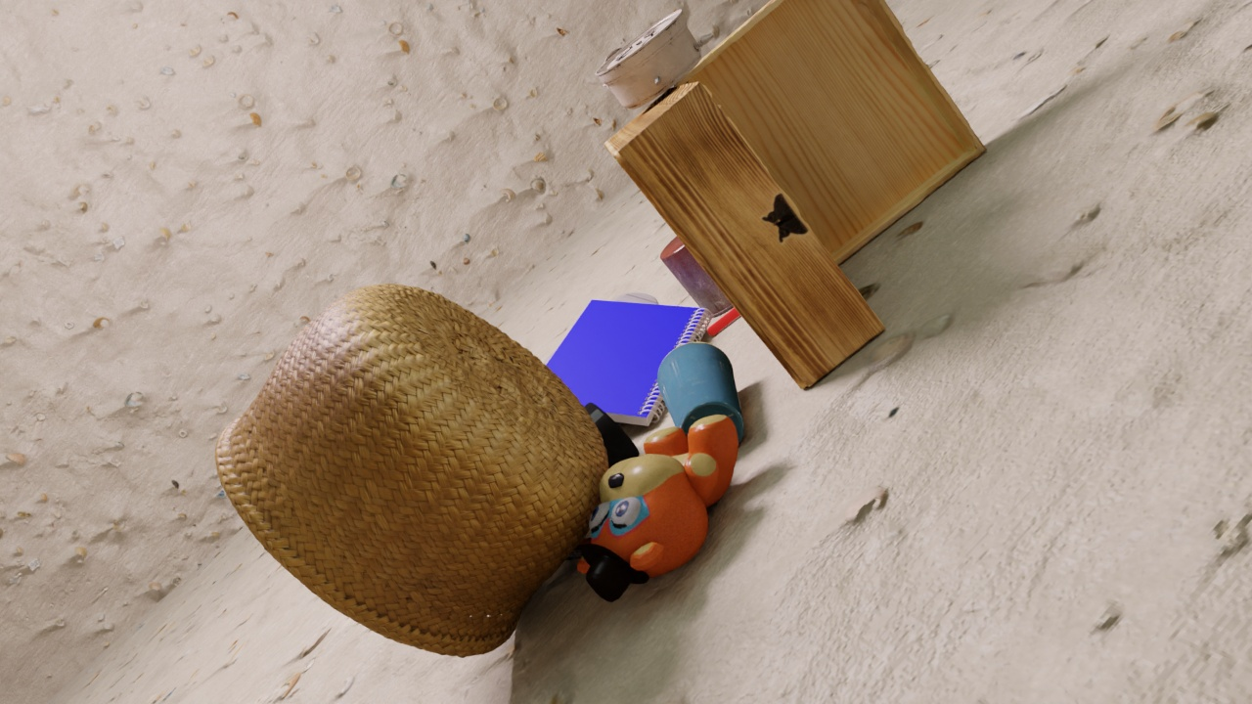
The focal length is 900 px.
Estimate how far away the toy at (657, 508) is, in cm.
72.3
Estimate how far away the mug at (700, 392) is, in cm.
85.5
